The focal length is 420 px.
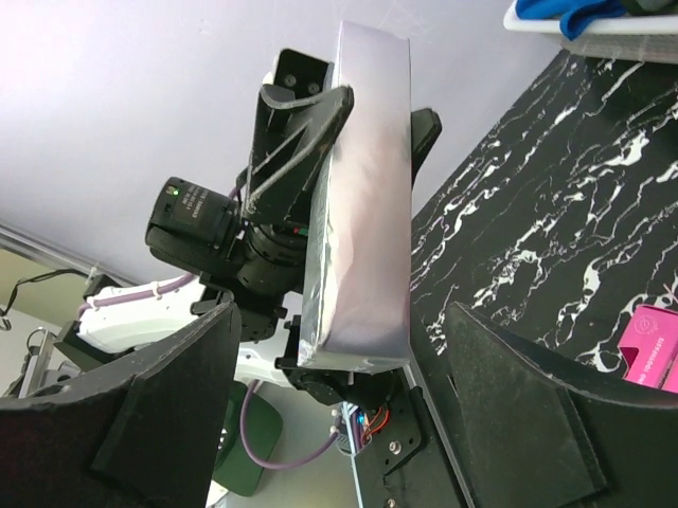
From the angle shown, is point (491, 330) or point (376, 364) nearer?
point (491, 330)

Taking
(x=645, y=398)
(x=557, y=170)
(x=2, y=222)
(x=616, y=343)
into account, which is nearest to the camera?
(x=645, y=398)

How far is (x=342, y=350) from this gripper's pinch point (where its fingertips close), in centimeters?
1.7

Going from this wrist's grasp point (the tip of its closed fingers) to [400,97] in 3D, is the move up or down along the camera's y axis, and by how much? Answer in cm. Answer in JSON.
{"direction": "up", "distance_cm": 9.6}

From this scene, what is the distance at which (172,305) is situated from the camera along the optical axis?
39.8 centimetres

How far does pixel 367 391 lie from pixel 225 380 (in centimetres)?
38.0

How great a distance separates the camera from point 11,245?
64.5 centimetres

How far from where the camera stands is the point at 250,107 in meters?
0.622

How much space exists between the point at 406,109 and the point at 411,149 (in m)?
0.022

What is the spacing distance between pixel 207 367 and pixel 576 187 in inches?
17.48

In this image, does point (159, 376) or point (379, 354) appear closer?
point (159, 376)

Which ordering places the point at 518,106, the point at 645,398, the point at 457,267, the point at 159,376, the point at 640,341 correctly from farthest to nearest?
the point at 518,106 > the point at 457,267 > the point at 640,341 > the point at 159,376 > the point at 645,398

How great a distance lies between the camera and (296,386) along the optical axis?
1.515 ft

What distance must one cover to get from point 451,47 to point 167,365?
0.651 m

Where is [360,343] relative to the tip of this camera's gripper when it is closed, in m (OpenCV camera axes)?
(0.008, 0.013, 0.009)

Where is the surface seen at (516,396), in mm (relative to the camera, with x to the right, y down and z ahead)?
(35, 28, 84)

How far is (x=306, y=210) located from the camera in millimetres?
218

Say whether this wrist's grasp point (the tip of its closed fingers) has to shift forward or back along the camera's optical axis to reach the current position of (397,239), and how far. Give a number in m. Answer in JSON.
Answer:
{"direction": "forward", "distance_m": 0.023}

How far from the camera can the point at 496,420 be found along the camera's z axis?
0.095 meters

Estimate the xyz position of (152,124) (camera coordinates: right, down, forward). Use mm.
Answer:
(-286, -201, 616)

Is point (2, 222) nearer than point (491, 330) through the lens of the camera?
No

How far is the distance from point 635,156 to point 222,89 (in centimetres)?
52.5

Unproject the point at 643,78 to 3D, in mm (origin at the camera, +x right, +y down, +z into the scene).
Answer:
(318, -190, 434)

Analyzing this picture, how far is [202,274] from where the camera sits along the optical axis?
330 millimetres

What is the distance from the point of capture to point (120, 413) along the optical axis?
71mm

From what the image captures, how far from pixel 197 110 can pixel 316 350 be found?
1.846 feet

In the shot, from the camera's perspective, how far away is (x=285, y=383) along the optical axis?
467mm
